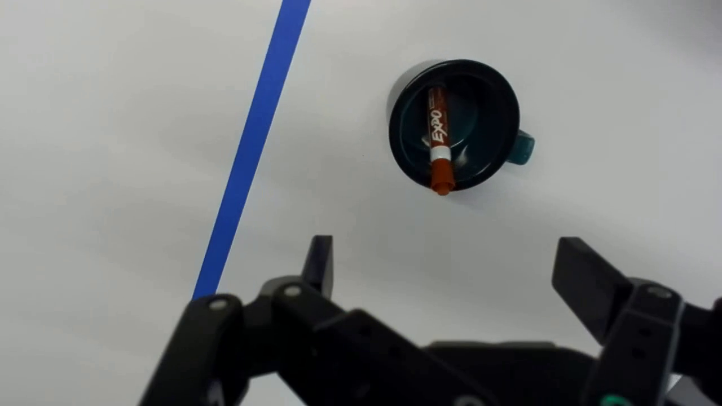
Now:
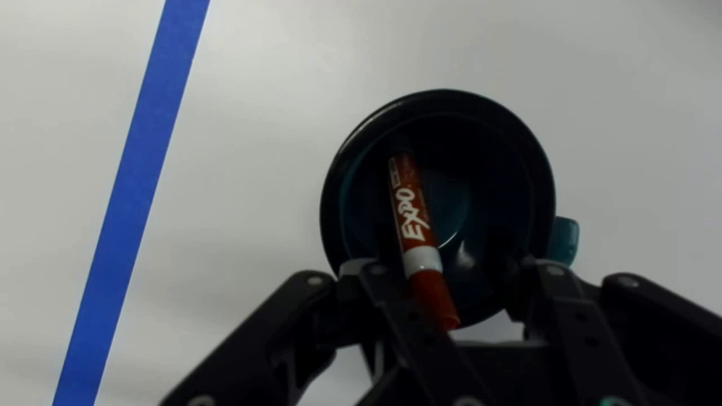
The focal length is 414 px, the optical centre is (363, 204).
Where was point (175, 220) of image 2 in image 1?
[291, 114]
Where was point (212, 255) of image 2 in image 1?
[312, 138]
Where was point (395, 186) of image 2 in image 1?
[430, 108]
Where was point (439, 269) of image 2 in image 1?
[449, 159]
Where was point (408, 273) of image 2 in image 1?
[432, 159]
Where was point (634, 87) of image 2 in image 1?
[607, 46]
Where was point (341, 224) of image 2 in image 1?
[399, 130]
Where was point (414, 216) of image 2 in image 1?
[439, 128]
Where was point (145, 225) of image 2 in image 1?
[273, 116]
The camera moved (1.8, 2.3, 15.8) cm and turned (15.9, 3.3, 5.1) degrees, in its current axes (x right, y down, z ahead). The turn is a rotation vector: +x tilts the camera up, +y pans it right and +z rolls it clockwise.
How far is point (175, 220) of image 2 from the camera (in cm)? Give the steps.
Match in image 1: (291, 114)
Lens distortion: small
Without the rotation = (291, 114) rotated by (-15.9, -3.3, -5.1) degrees = (265, 238)
Disparity in x = 265 - 175 = 90 px
Pixels from centre = 265 - 363 = -98 px
Depth = (focal length × move right - pixels from centre × move ahead) / disparity = (414 × 1.8 - (-98) × 15.8) / 90 = (745.2 - (-1548.4)) / 90 = 2293.6 / 90 = 25.5 cm
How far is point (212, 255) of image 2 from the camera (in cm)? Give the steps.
Match in image 1: (312, 138)
Lens distortion: small
Without the rotation = (312, 138) rotated by (-15.9, -3.3, -5.1) degrees = (287, 259)
Disparity in x = 287 - 212 = 75 px
Pixels from centre = 287 - 363 = -76 px
Depth = (focal length × move right - pixels from centre × move ahead) / disparity = (414 × 1.8 - (-76) × 15.8) / 75 = (745.2 - (-1200.8)) / 75 = 1946 / 75 = 25.9 cm
